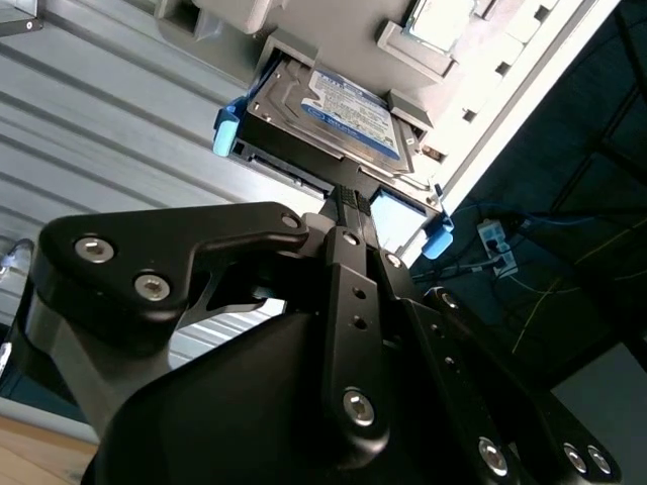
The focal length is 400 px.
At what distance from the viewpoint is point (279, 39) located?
0.837 feet

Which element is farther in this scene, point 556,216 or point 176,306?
point 556,216

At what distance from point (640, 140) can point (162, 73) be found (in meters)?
1.303

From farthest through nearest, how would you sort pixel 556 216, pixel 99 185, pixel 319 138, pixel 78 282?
pixel 556 216
pixel 99 185
pixel 319 138
pixel 78 282

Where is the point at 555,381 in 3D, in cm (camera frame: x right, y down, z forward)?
(97.2, 58.8, 165.1)

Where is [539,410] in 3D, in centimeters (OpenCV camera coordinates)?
(4.7, 3.7, 8.6)

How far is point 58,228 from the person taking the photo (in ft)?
0.238

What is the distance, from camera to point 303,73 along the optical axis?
0.809 feet

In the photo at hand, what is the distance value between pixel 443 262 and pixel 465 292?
160 mm

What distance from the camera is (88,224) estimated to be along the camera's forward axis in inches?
3.03

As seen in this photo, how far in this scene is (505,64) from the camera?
0.294 meters

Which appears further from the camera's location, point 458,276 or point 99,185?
point 458,276

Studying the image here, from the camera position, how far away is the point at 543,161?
1.165 m

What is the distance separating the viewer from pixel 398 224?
0.621ft

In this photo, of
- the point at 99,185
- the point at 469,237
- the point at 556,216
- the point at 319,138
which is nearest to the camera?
the point at 319,138

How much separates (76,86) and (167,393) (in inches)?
13.62

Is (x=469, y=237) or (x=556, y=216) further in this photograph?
(x=469, y=237)

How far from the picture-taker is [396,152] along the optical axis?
217 mm

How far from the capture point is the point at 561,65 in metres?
0.290

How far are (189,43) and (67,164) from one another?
0.548 ft

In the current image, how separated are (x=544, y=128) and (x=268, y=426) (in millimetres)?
1273

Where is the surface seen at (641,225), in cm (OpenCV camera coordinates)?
(100.3, -4.6, 124.3)

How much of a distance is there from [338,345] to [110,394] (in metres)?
0.039
